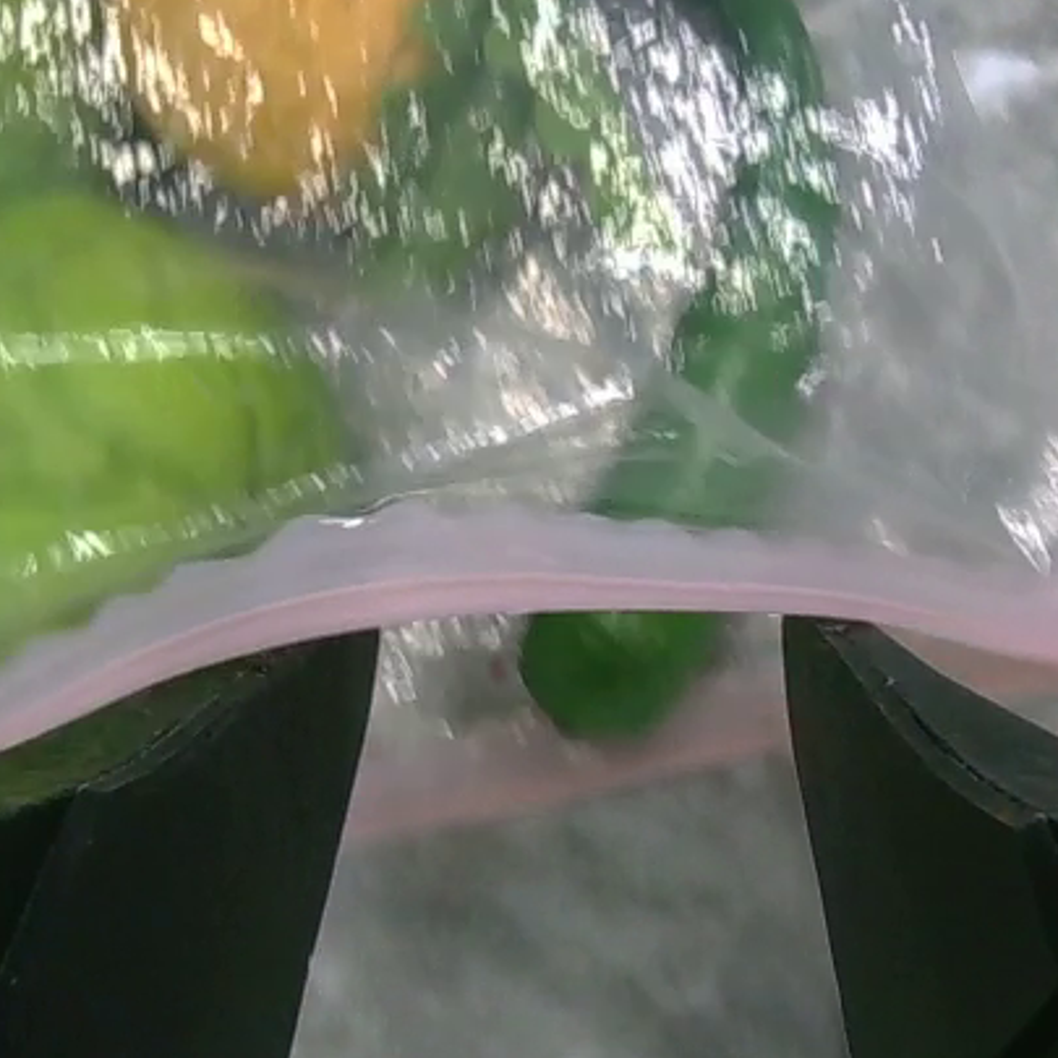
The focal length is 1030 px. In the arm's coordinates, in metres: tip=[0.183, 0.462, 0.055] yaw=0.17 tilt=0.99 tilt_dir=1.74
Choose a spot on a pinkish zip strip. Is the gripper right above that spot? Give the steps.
Pinkish zip strip: at (617, 562)
Spot straight below the gripper: (579, 609)
Offset right in the image: about 0.006 m
Offset up in the image: about 0.008 m
Image right, in the arm's axes = (cos(yaw), sin(yaw)) = (cos(0.17), sin(0.17)) = (0.986, 0.169)
Image up, in the arm's axes = (-sin(yaw), cos(yaw)) = (-0.169, 0.986)
Move = offset right * image right + offset up * image up = 0.006 * (0.986, 0.169) + 0.008 * (-0.169, 0.986) = (0.005, 0.009) m
Target = tip + move = (0.183, 0.462) + (0.005, 0.009) = (0.188, 0.471) m
Length of the move = sqrt(0.005^2 + 0.009^2) = 0.010 m
Lined up (within 0.02 m)? 0.010 < 0.02, so yes
